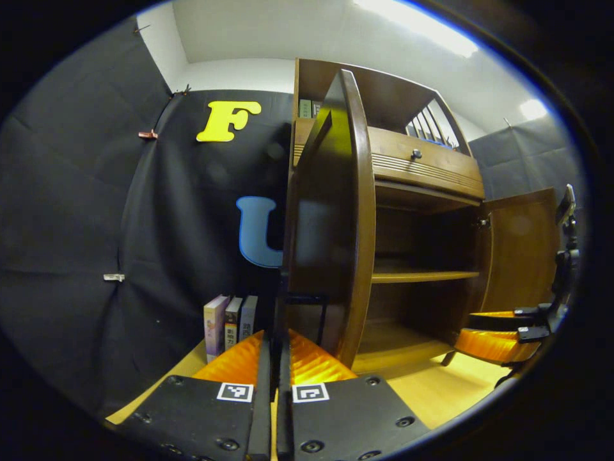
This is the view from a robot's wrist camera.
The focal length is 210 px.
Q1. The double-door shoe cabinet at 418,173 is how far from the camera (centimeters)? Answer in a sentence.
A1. Looking through the camera, the double-door shoe cabinet at 418,173 is about 42.1 centimeters away.

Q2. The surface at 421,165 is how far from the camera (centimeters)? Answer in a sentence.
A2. Looking through the camera, the surface at 421,165 is about 42.5 centimeters away.

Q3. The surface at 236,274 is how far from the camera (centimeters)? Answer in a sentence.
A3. Looking through the camera, the surface at 236,274 is about 78.3 centimeters away.

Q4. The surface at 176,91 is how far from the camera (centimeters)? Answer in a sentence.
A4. Looking through the camera, the surface at 176,91 is about 74.7 centimeters away.

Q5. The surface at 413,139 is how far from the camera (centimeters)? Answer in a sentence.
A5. Looking through the camera, the surface at 413,139 is about 43.2 centimeters away.

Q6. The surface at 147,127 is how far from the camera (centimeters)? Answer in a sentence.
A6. Looking through the camera, the surface at 147,127 is about 62.5 centimeters away.

